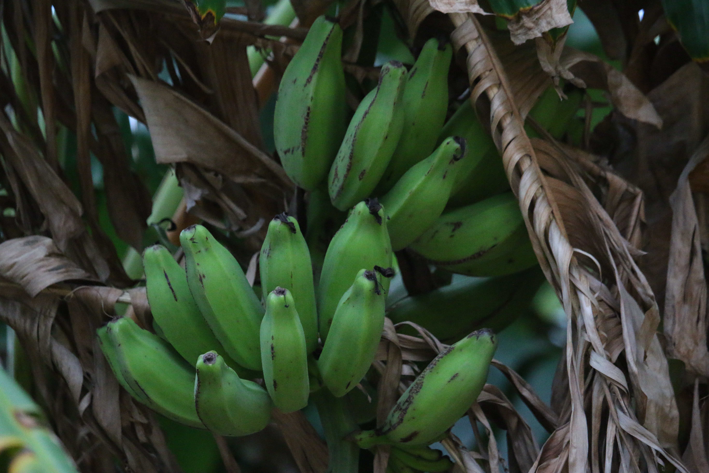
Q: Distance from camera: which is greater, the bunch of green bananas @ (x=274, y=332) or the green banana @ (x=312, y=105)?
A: the green banana
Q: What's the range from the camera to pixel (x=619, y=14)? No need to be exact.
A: 100 cm
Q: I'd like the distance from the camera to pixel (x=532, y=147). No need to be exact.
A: 81 cm
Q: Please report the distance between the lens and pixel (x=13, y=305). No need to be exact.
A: 85 cm
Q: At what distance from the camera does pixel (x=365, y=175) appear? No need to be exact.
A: 79 cm
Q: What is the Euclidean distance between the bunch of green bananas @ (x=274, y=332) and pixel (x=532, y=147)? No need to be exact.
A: 30 cm
